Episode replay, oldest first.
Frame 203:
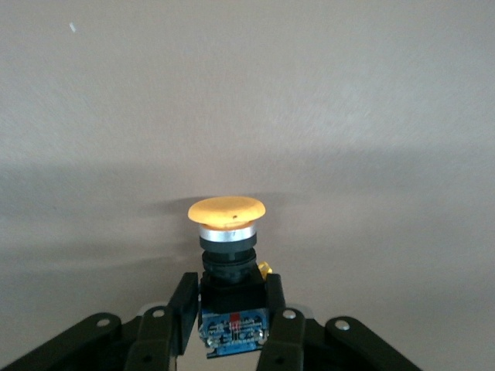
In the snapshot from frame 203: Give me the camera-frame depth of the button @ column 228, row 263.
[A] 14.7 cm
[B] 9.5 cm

[A]

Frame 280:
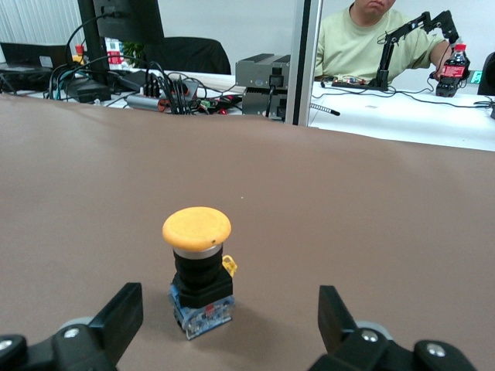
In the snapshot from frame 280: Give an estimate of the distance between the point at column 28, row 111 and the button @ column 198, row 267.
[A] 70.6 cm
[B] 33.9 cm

[A]

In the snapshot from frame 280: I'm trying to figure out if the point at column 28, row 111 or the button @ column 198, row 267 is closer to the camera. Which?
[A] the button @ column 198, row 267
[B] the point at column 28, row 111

[A]

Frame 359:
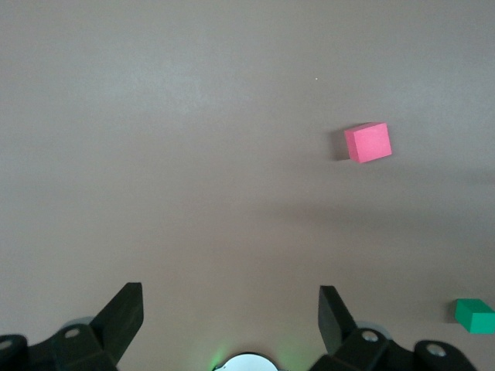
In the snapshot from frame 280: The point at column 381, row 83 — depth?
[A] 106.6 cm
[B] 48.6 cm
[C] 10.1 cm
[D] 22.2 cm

[A]

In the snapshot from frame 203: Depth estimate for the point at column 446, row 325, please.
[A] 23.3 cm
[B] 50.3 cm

[A]

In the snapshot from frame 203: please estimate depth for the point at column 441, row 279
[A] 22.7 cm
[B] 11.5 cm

[A]

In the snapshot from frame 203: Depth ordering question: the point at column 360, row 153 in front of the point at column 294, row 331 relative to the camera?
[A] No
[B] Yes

[A]

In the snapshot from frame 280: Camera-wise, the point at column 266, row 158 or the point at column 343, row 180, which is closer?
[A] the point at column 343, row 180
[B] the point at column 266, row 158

[A]

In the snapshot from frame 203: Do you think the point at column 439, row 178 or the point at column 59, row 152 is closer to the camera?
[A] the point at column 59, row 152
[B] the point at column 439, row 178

[A]

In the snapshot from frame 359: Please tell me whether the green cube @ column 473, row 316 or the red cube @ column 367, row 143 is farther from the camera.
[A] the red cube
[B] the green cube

[B]

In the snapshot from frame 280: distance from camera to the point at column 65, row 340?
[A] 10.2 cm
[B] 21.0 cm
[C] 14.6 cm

[A]

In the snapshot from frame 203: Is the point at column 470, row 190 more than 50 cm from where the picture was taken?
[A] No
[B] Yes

[A]

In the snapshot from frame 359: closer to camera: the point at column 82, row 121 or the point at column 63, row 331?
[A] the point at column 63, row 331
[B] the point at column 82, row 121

[A]

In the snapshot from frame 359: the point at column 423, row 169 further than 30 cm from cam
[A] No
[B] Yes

[B]

